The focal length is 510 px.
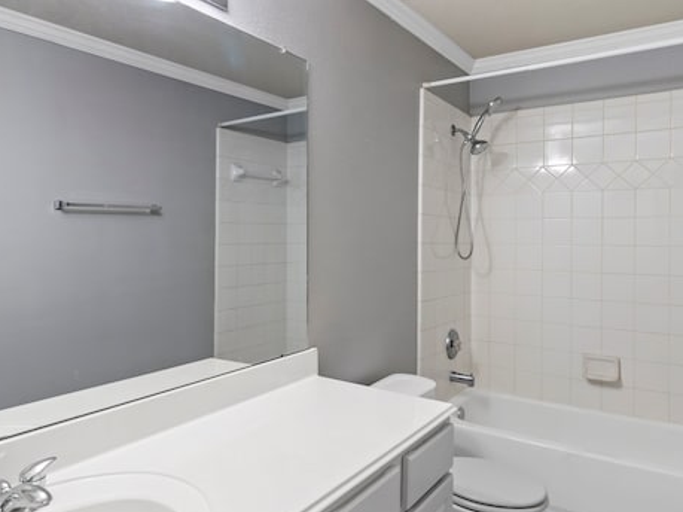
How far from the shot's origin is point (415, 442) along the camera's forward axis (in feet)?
4.33

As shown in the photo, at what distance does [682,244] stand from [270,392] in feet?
7.41

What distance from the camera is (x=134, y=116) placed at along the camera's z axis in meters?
1.25

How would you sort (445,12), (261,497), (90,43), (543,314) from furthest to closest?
(543,314) > (445,12) > (90,43) > (261,497)

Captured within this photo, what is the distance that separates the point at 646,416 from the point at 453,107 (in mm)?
1925

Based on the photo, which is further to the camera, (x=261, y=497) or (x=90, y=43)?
(x=90, y=43)

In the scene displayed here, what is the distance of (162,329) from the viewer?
1330mm

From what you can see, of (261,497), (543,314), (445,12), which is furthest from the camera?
(543,314)

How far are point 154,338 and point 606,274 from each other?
2.47 metres

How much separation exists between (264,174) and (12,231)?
0.84 m

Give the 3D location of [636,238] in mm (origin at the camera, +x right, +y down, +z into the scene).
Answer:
(1513, -86, 2809)

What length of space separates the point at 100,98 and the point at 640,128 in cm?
267

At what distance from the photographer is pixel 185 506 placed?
90 cm

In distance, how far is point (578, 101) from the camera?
2.94 meters

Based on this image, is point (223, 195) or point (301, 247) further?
point (301, 247)

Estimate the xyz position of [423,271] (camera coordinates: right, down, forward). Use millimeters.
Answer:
(405, 80, 2630)

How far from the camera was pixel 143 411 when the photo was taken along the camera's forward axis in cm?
121

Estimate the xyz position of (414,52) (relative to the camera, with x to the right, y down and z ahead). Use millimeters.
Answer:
(343, -979, 2537)

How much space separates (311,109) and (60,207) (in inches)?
40.2

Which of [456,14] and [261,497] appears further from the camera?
[456,14]

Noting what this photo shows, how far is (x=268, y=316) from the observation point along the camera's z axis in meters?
1.70

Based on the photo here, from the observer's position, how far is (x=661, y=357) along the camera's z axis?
2.77 m

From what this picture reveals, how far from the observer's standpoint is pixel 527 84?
3.07 metres
